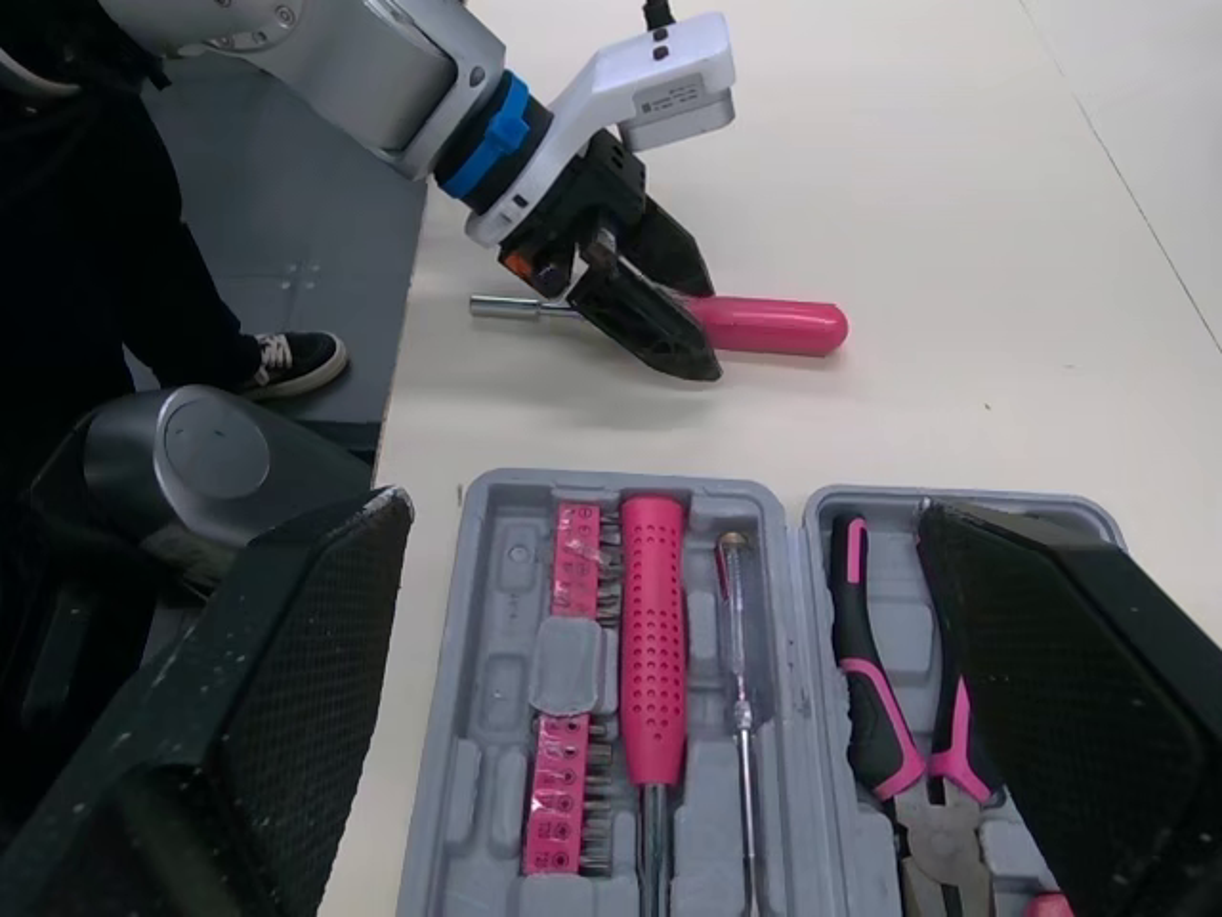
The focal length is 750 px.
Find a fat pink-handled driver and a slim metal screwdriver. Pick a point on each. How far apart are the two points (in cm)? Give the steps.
Fat pink-handled driver: pixel (653, 640), depth ≈ 25.2 cm
Slim metal screwdriver: pixel (739, 650), depth ≈ 25.4 cm
Gap in the image plane ≈ 3.0 cm
Depth gap = 25.4 - 25.2 = 0.2 cm
Total distance = sqrt(gap in the image plane^2 + depth gap^2) = sqrt(3.0^2 + 0.2^2) = 3.0 cm
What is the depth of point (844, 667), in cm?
25.0
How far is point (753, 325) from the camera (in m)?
0.333
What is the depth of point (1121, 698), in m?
0.063
